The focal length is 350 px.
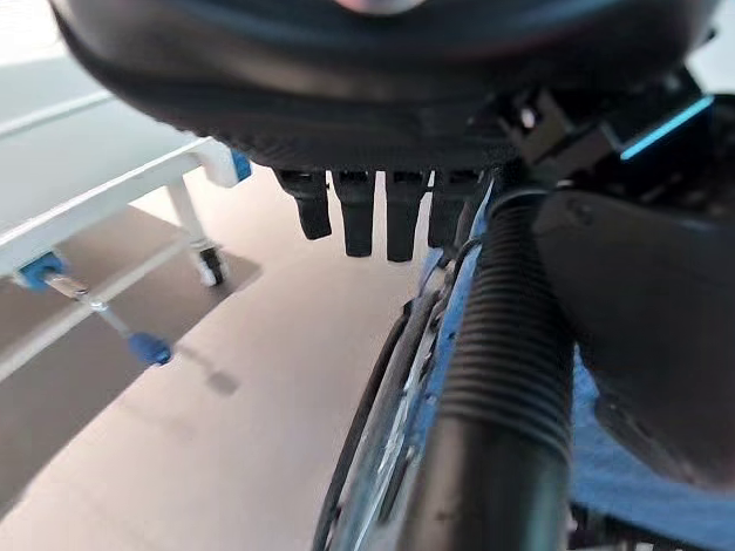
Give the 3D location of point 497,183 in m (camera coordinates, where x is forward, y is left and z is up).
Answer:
(0.094, -0.034, 0.024)

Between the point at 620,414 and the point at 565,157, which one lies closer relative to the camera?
the point at 565,157

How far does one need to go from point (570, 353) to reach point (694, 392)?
29mm

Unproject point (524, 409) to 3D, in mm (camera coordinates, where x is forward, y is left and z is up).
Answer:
(49, -23, -19)

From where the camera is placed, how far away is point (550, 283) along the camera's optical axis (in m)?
0.063

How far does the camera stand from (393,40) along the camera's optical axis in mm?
49

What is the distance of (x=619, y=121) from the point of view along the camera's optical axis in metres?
0.048

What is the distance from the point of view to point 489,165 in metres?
0.080

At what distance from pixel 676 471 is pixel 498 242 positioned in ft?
0.234

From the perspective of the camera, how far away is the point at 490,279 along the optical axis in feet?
0.222

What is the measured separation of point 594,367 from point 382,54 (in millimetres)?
68

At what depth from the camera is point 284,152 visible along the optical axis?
0.076 m

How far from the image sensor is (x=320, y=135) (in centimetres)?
6.6

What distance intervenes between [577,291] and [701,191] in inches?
0.84

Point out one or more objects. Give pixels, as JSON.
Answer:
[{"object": "ribbed grip", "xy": [498, 381]}]

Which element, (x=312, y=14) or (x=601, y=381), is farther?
(x=601, y=381)

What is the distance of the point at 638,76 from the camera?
0.165 ft
